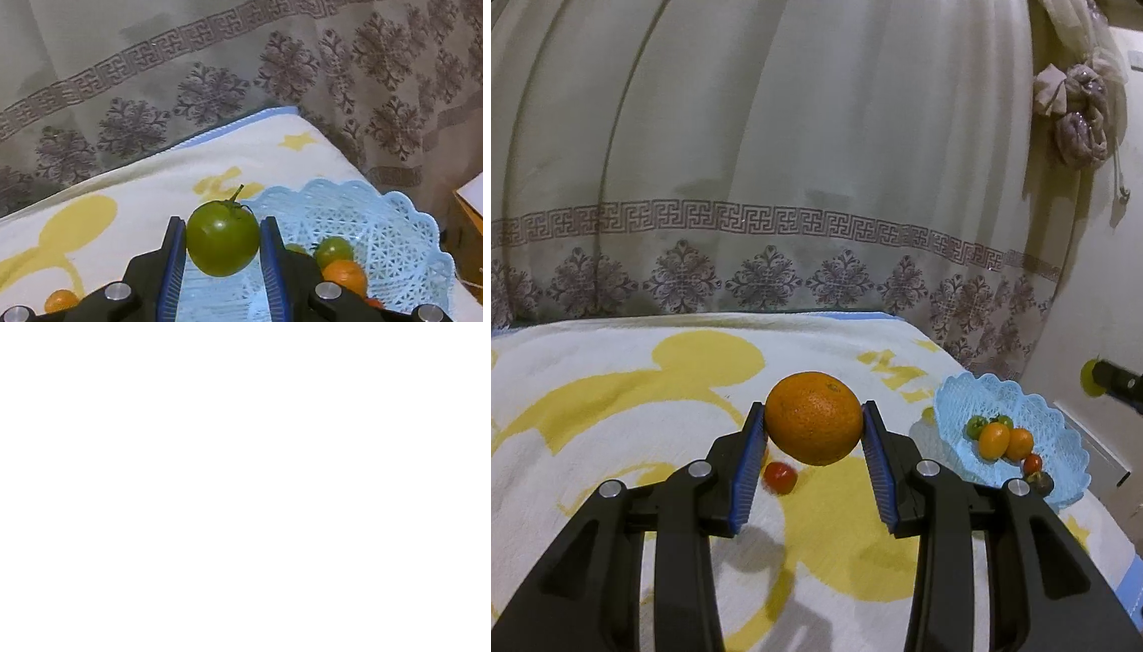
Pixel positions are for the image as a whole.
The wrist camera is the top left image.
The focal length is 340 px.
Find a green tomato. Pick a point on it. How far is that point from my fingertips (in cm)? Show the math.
Where the fingertips would meet: pixel (222, 235), depth ~ 12.9 cm
Green tomato: pixel (222, 245), depth ~ 11.9 cm
Ahead = object depth - fingertip depth = 11.9 - 12.9 = -1.0 cm
Right of the fingertips ~ 0.0 cm
Down from the fingertips ~ 0.1 cm
Total distance = sqrt(ahead**2 + right**2 + down**2) = sqrt((-1.0)**2 + 0.0**2 + 0.1**2) = 1.0 cm
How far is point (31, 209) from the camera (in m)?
0.554
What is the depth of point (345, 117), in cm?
55.8
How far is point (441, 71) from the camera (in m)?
0.673
